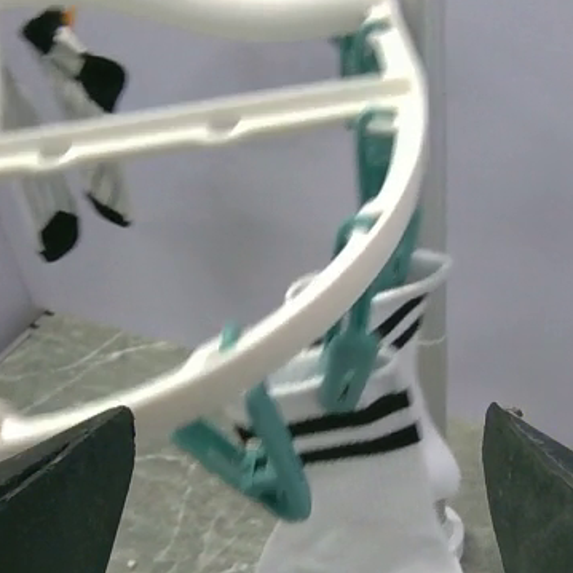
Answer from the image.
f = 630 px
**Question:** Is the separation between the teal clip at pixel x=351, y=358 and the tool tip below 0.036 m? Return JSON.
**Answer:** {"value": false}

